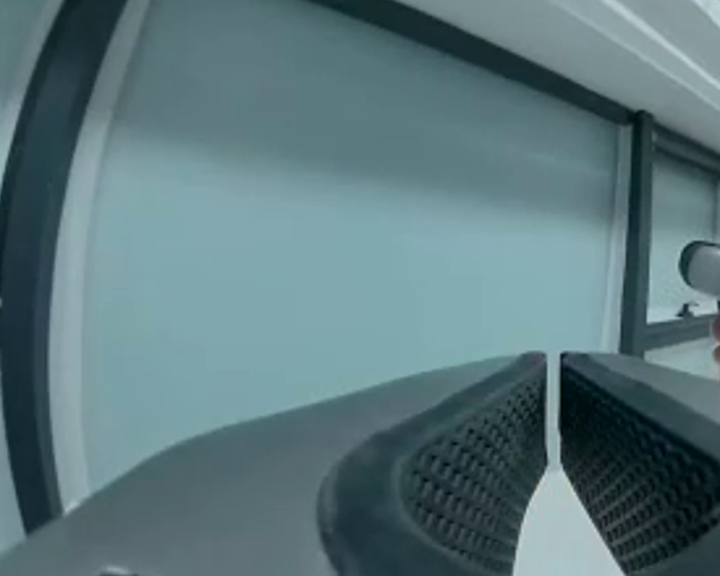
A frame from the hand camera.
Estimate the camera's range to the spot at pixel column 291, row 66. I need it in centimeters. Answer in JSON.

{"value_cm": 96.2}

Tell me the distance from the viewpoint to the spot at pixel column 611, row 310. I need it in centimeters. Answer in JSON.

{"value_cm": 136.3}

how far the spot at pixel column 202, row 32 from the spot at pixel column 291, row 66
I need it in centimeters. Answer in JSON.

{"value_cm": 23.4}

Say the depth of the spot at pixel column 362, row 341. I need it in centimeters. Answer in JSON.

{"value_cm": 111.0}

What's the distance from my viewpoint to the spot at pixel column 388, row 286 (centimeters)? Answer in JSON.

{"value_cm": 111.0}

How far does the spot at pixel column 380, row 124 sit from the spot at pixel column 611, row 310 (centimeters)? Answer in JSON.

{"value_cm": 111.9}

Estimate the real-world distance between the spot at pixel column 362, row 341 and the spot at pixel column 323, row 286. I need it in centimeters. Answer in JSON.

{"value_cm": 17.6}

